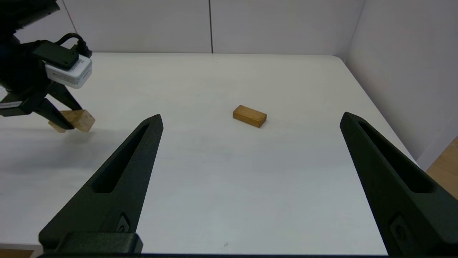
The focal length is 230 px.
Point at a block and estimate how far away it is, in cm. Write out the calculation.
Pixel: (247, 115)
Edges: (234, 110), (265, 121)
Apparent size = √((265 − 234)² + (121 − 110)²) = 33 px
Physical size ≈ 6.4 cm
Distance = focal length × physical size / apparent size = 230 × 6.4 / 33 = 44.6 cm
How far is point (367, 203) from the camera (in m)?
0.301
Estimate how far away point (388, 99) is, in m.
0.475
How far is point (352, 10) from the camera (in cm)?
58.9
